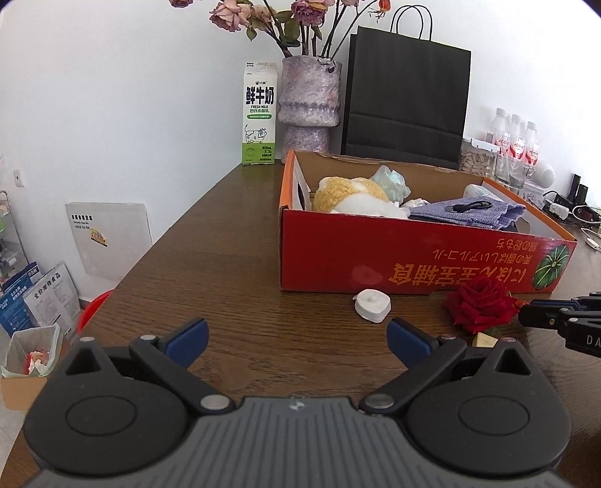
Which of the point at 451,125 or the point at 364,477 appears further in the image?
the point at 451,125

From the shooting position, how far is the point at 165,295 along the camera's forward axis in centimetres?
21.2

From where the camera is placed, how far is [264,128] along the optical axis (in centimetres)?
55.7

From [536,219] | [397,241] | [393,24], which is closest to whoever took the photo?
[397,241]

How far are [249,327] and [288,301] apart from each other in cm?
4.0

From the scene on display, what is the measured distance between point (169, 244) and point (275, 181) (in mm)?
258

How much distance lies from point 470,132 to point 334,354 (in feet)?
2.297

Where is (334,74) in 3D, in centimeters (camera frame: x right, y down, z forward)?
(7.3, -35.3, 47.9)

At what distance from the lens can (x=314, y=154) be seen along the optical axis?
0.383 m

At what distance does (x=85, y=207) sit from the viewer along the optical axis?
79.7cm

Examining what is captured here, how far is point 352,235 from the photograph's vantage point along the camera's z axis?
7.60 inches

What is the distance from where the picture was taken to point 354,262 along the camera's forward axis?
206 millimetres

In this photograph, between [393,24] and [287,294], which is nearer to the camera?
[287,294]

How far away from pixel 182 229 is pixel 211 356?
0.195 metres

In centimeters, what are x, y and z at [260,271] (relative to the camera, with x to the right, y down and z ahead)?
(-3.4, 1.8, 25.0)

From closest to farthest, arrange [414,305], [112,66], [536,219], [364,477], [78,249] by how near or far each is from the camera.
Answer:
[364,477] → [414,305] → [536,219] → [112,66] → [78,249]

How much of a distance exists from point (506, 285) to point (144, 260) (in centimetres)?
36.4

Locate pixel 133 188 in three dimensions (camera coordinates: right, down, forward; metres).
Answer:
(-0.515, -0.196, 0.752)

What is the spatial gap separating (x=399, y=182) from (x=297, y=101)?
0.284 m

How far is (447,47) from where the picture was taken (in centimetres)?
40.7

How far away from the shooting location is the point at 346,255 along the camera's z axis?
0.666 feet

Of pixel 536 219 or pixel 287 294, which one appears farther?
pixel 536 219

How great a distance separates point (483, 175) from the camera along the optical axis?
1.754 feet
